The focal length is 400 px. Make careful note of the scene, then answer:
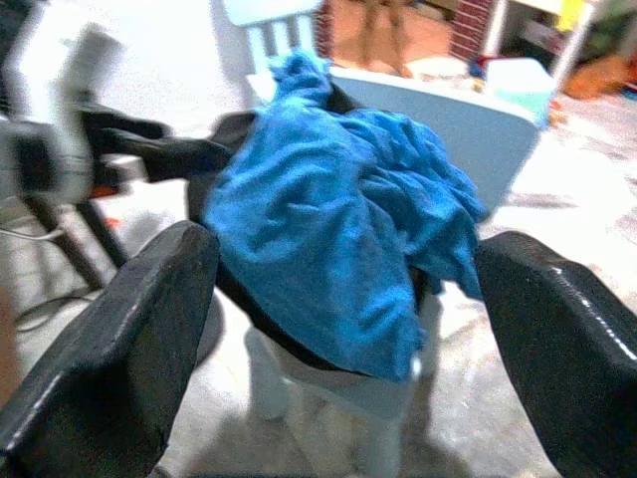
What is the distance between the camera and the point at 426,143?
0.408 metres

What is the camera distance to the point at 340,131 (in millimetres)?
344

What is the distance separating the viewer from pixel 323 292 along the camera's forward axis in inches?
13.11

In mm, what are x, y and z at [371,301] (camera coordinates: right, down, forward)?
(43, 53, 335)

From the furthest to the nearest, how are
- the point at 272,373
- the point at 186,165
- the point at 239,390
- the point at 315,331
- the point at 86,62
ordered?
1. the point at 239,390
2. the point at 272,373
3. the point at 315,331
4. the point at 186,165
5. the point at 86,62

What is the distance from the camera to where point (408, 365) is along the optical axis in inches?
13.66

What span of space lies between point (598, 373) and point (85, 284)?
127.3cm

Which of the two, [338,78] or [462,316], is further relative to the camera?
[462,316]

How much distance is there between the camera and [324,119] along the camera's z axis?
1.158 feet

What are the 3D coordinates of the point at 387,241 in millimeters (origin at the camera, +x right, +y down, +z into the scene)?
(58, 3, 344)

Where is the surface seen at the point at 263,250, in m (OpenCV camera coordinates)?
(-0.049, 0.011, 0.341)

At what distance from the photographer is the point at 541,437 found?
76mm

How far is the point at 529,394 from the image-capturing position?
0.261ft

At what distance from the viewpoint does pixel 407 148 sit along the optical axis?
0.394 m

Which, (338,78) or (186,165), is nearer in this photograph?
(186,165)

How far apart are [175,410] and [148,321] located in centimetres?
2.6

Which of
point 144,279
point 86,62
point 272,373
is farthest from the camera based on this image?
point 272,373

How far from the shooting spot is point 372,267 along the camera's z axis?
0.334 meters

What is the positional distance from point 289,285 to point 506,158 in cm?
35.9

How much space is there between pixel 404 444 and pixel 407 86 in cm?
67.8

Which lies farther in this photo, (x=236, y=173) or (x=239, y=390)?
(x=239, y=390)

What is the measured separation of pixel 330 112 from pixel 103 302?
1.342ft

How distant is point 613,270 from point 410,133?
3.096 feet
